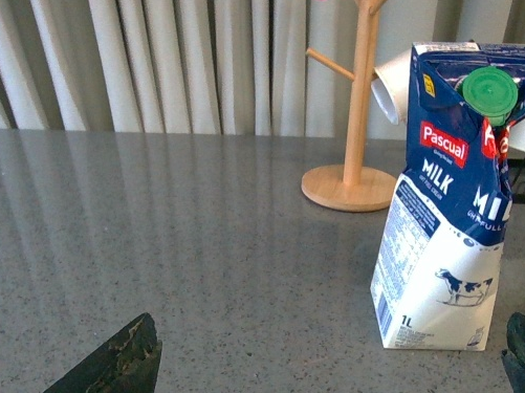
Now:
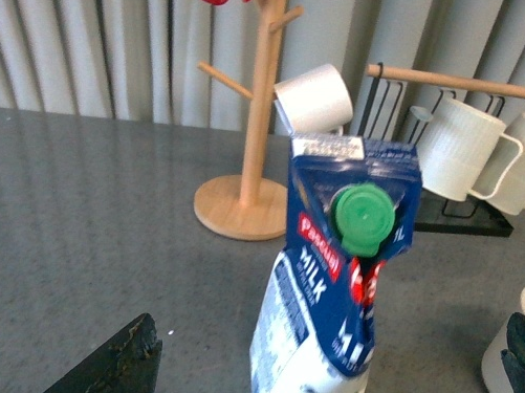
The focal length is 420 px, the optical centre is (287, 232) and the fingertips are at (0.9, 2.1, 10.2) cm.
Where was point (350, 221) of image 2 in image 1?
[477, 96]
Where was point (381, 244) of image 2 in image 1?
[508, 114]
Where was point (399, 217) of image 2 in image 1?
[522, 95]
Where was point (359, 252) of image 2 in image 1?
[489, 118]
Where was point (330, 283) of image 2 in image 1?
[458, 170]
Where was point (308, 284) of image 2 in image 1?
[434, 185]
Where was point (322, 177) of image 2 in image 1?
[446, 67]
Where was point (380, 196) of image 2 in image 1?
[503, 75]
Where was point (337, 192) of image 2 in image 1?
[462, 77]
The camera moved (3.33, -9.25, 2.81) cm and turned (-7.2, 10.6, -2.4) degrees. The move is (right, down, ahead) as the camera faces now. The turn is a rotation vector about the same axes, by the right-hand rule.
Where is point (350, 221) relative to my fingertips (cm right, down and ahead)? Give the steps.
Same point in image 1: (477, 96)
Lens distortion: small
With the camera's turn undone = (477, 96) rotated by (7.2, -10.6, 2.4) degrees = (403, 53)
Parallax in y = 53 − 221 = -168 px
Pixels from centre = 53 − 232 = -179 px
Depth = (focal length × move down − pixels from centre × move ahead) / parallax = (420 × (-9.25) − (-179) × 2.81) / (-168) = (-3885 − (-502.99)) / (-168) = -3382.01 / (-168) = 20.1 cm
Right of the camera = (x − centre x) × depth / focal length = (350 − 287) × 20.1 / 420 = 3.0 cm
Down from the camera = (y − centre y) × depth / focal length = (221 − 232) × 20.1 / 420 = -0.5 cm
Offset = (right, down, depth) − fingertips = (3.0, -0.5, 20.1) − (0.9, 2.1, 10.2) = (2.1, -2.6, 9.9) cm
Between the fingers? no
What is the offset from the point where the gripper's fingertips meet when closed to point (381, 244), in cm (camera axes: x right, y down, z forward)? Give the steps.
Same point in image 1: (508, 114)
Lens distortion: small
With the camera's turn undone = (508, 114) rotated by (7.2, -10.6, 2.4) degrees = (429, 74)
Parallax in y = 74 − 244 = -170 px
Pixels from centre = 74 − 232 = -158 px
Depth = (focal length × move down − pixels from centre × move ahead) / parallax = (420 × (-9.25) − (-158) × 2.81) / (-170) = (-3885 − (-443.98)) / (-170) = -3441.02 / (-170) = 20.2 cm
Right of the camera = (x − centre x) × depth / focal length = (381 − 287) × 20.2 / 420 = 4.5 cm
Down from the camera = (y − centre y) × depth / focal length = (244 − 232) × 20.2 / 420 = 0.6 cm
Offset = (right, down, depth) − fingertips = (4.5, 0.6, 20.2) − (0.9, 2.1, 10.2) = (3.6, -1.5, 10.0) cm
Between the fingers? no
